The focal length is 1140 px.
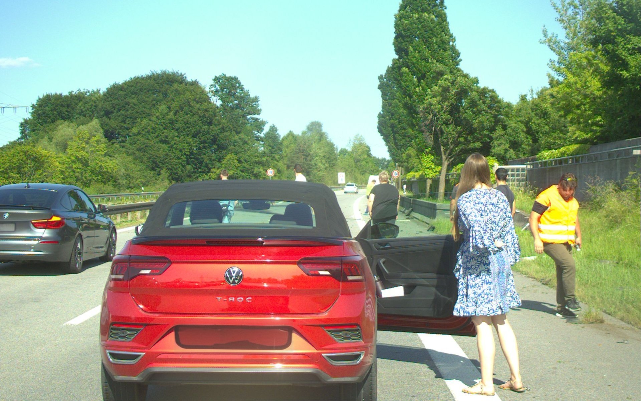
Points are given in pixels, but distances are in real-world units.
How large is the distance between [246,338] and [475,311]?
1844 millimetres

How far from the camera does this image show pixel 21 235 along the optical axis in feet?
58.5

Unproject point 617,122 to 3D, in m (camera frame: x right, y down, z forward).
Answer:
(9.99, -2.45, 38.27)

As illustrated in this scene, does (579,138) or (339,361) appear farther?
(579,138)

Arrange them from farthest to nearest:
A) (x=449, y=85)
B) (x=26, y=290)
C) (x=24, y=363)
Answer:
(x=449, y=85)
(x=26, y=290)
(x=24, y=363)

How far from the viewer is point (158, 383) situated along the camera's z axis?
6.88 metres

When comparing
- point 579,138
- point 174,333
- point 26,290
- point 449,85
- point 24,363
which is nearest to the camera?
point 174,333

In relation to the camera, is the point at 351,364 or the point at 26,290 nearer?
the point at 351,364

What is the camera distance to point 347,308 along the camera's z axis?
6.87 m

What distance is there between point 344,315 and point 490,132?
47.1m

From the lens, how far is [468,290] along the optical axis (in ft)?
26.4

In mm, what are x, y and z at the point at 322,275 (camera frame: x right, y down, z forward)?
(25, 474, 6899)

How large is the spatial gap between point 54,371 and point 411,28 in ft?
185

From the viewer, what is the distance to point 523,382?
817cm

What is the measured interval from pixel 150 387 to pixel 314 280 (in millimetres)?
1221

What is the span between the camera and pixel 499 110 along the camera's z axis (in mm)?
52860

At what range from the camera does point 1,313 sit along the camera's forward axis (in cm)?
1301

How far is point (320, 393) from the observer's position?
24.3ft

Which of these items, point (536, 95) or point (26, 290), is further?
point (536, 95)

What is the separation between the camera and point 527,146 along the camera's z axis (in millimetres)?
52337

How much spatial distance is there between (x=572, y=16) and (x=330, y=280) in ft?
126

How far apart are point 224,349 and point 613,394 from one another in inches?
125

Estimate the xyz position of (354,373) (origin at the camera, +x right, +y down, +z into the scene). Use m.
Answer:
(0.22, 1.05, 6.87)
